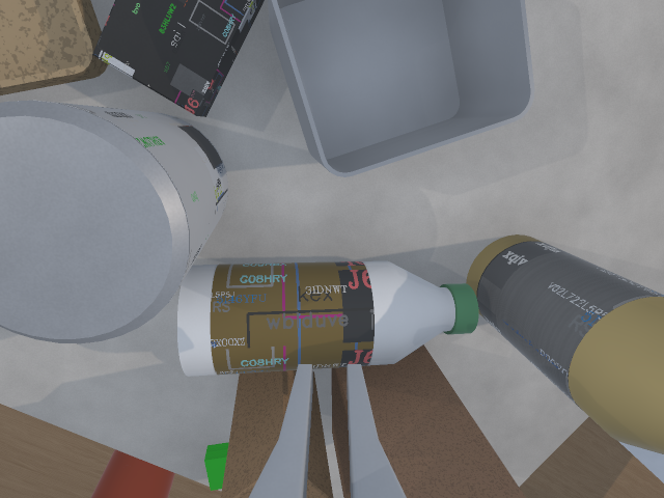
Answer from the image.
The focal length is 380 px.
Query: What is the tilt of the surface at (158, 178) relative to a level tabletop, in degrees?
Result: around 45°
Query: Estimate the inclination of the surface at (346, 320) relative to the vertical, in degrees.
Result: around 69°
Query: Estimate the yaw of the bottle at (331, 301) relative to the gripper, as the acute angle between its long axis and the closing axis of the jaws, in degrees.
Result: around 2°
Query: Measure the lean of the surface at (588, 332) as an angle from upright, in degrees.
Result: around 1°
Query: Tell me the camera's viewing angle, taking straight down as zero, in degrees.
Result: around 20°
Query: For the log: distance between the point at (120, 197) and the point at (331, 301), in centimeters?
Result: around 11.0 cm
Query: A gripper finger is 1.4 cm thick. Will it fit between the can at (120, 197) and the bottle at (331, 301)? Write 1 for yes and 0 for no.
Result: 0
